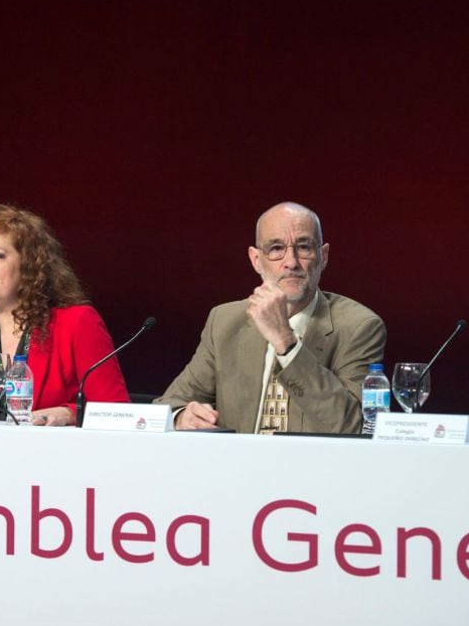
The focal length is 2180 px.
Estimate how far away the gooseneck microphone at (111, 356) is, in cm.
527.7
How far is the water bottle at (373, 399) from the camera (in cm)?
513.7
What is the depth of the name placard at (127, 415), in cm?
416.8
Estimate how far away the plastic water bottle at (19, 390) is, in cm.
508.8
